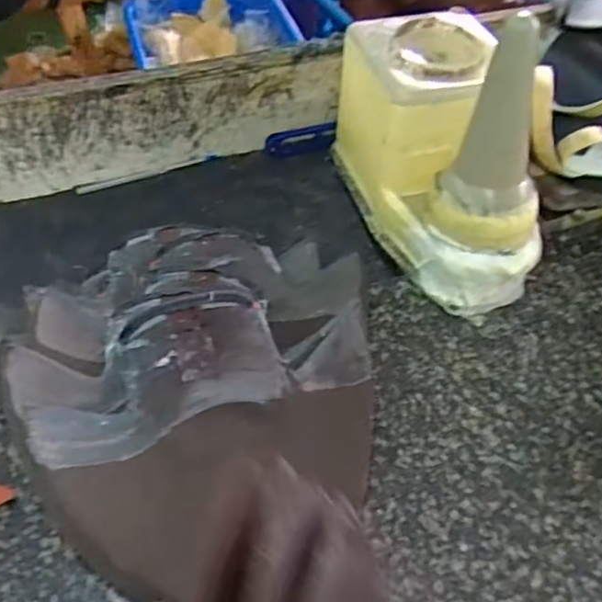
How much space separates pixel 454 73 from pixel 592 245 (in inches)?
7.13

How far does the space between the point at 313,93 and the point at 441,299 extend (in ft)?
0.731

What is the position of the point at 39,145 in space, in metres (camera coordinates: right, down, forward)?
(-0.201, -0.120, 0.503)

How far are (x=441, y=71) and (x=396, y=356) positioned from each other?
198mm

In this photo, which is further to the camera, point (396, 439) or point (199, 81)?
point (199, 81)

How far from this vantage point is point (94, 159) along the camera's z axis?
0.532 meters

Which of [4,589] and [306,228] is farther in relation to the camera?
[306,228]

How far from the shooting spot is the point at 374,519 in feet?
1.230

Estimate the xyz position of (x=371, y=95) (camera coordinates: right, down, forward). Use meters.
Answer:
(0.051, -0.147, 0.469)

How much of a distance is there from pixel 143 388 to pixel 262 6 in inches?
46.59

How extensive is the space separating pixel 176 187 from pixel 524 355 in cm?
30.8

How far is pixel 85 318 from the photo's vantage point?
0.412 meters

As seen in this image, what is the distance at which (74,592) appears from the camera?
0.345 metres

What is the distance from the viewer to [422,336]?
0.454 m

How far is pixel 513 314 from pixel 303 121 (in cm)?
25.1

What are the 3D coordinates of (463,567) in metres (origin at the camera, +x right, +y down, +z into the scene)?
(0.090, 0.148, 0.365)

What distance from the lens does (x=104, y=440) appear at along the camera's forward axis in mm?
356

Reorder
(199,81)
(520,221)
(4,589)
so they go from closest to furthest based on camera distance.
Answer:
(4,589)
(520,221)
(199,81)

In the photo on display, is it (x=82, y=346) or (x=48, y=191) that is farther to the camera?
(x=48, y=191)

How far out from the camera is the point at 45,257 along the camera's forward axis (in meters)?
0.496

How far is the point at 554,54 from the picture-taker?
1.799 ft

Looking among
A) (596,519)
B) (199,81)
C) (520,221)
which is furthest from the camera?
(199,81)

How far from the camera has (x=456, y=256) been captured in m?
0.440
